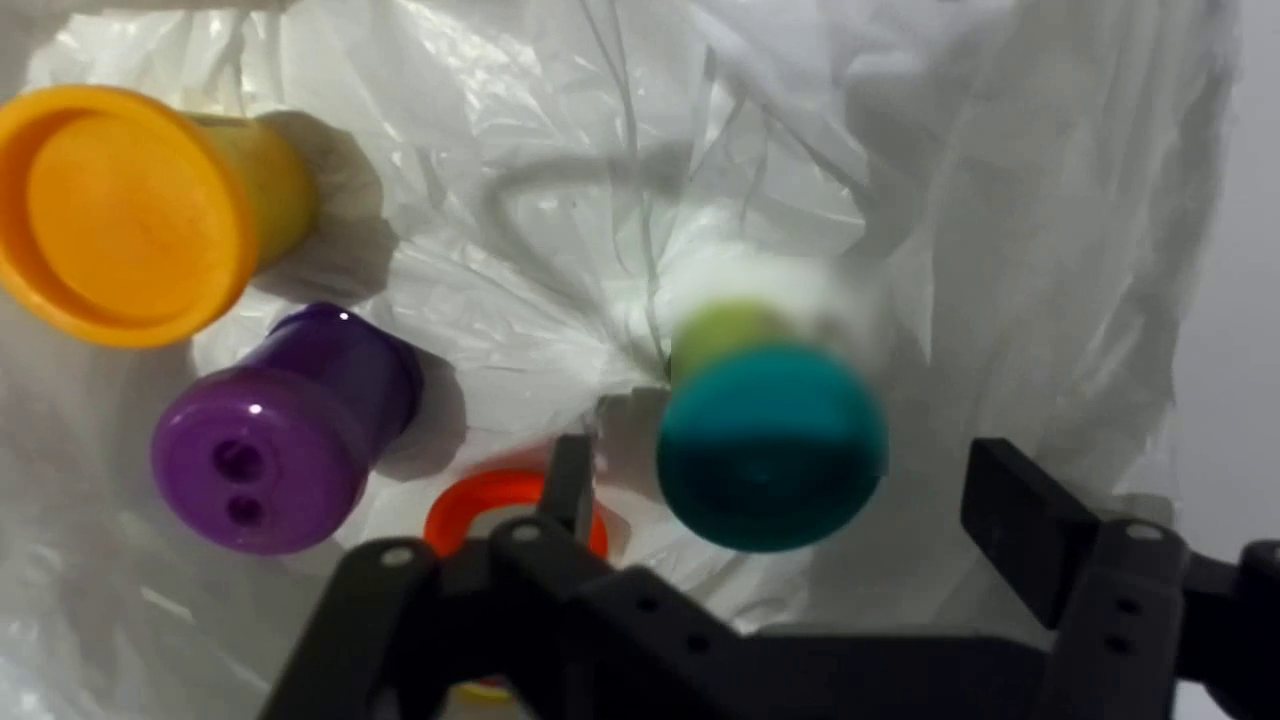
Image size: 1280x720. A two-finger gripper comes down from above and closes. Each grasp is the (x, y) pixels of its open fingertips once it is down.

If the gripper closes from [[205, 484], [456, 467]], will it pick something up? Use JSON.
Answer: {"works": true}

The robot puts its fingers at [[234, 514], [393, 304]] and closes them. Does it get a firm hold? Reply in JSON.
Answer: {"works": true}

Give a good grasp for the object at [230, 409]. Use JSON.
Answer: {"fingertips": [[161, 404], [453, 419]]}

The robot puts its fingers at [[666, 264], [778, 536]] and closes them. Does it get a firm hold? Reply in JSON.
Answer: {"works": true}

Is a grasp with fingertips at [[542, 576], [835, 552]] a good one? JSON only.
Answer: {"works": false, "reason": "misses"}

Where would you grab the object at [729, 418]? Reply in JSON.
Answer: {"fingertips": [[616, 432], [901, 368]]}

